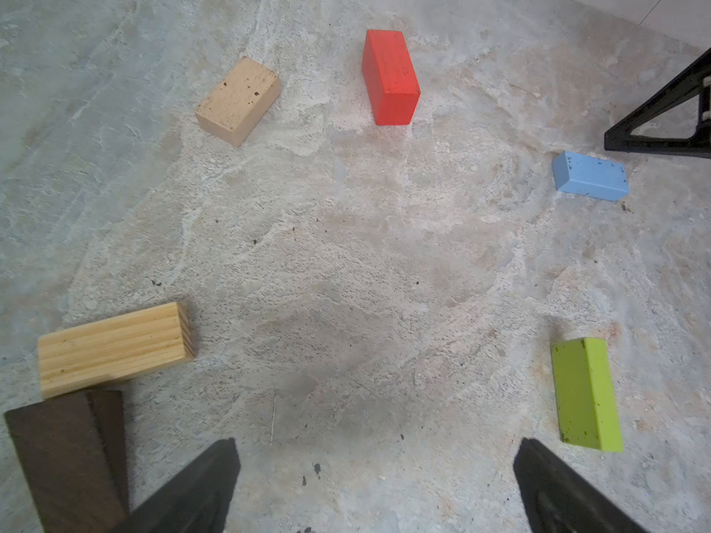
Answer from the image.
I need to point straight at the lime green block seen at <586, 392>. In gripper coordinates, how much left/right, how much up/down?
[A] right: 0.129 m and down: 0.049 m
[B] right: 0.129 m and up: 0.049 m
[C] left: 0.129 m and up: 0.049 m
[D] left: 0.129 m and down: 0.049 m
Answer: [A]
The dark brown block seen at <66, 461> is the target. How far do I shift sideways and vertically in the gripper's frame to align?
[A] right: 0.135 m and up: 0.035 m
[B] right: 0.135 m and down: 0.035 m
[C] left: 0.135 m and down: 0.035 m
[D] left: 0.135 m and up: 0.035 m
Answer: [C]
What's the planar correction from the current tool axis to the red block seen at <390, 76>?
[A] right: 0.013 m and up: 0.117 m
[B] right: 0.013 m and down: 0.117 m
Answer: [A]
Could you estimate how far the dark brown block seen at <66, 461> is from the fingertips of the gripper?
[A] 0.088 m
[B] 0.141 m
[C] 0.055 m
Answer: [B]
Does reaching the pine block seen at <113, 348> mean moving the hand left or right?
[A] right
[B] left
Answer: [B]
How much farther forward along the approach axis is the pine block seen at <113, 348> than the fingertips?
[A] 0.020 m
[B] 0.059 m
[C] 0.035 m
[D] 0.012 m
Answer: [B]
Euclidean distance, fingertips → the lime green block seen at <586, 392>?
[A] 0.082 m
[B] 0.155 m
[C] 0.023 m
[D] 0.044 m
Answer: [B]
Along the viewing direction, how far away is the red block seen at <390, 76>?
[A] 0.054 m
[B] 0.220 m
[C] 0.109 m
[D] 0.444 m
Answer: [B]
